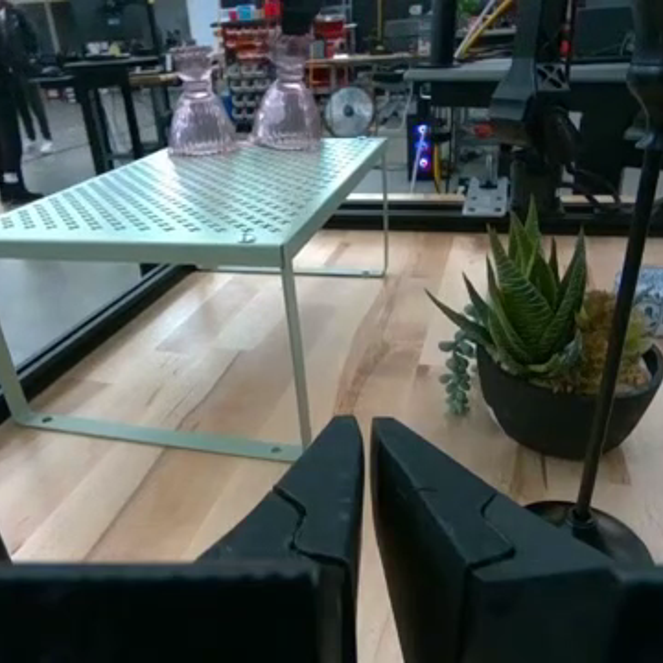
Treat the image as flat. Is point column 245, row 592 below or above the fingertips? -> Below.
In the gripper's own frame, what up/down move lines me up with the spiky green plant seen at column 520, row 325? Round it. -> Down 5 centimetres.
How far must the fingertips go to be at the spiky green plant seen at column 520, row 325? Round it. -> Roughly 25 centimetres.
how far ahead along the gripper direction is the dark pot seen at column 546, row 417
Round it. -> Roughly 20 centimetres.
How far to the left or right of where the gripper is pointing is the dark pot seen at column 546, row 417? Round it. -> Right 12 centimetres.
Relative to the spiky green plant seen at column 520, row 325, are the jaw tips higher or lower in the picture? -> Lower.
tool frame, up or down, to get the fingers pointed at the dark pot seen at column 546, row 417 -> Down.
